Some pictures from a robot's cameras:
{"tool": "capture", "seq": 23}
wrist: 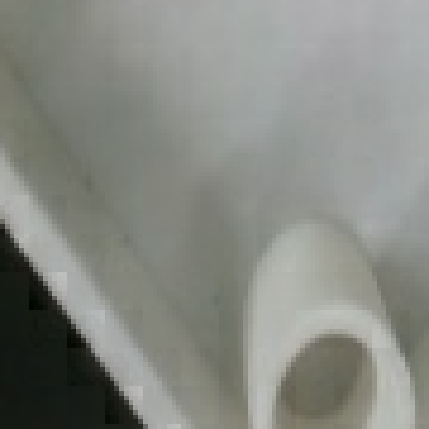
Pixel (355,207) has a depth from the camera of 17.5 centimetres.
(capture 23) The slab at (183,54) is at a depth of 16.6 centimetres.
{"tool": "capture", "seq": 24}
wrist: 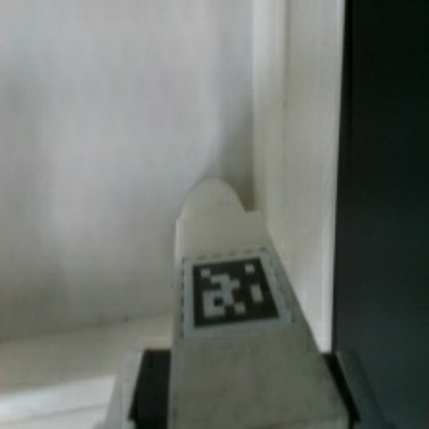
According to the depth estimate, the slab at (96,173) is 13.2 centimetres from the camera.
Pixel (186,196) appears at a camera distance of 13.7 centimetres.
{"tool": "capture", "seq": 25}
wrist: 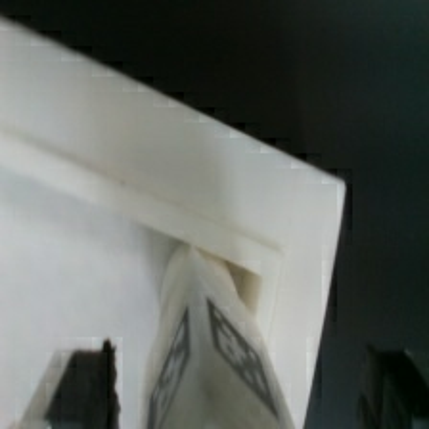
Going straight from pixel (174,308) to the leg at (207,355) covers 3.0 centimetres.
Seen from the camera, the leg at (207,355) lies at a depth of 7.2 centimetres.
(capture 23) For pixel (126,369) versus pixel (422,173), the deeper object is pixel (422,173).
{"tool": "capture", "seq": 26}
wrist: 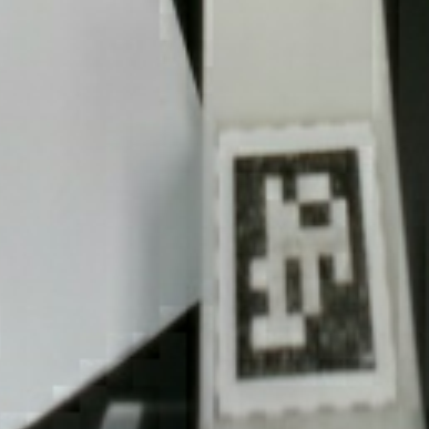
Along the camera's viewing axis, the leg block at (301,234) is 6.9 centimetres out.
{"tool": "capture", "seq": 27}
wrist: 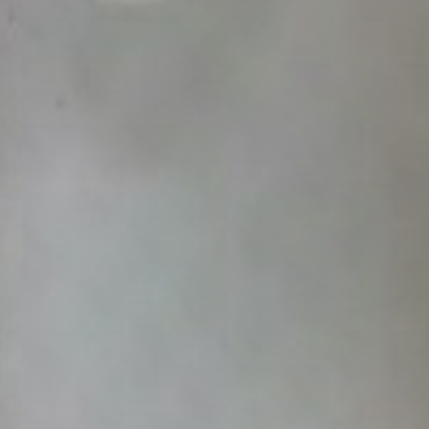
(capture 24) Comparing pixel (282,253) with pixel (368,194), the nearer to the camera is pixel (282,253).
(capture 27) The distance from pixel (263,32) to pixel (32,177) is 4.1 centimetres.
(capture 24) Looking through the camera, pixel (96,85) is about 12.7 centimetres away.
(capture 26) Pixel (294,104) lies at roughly 7.4 centimetres from the camera.
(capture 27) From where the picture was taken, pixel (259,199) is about 11.9 centimetres away.
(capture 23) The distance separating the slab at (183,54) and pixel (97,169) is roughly 2.5 centimetres.
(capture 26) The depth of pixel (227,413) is 6.6 centimetres.
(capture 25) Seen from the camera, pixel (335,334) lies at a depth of 15.3 centimetres.
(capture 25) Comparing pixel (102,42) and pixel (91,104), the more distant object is pixel (102,42).
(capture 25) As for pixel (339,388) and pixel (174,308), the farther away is pixel (339,388).
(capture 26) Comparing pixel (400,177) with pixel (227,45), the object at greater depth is pixel (400,177).
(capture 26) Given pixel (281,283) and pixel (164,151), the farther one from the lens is pixel (164,151).
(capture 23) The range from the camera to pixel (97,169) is 16.9 centimetres.
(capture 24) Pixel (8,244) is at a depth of 13.2 centimetres.
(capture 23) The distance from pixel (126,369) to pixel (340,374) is 5.7 centimetres.
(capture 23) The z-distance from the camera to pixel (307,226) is 17.5 centimetres.
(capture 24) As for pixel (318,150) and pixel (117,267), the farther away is pixel (117,267).
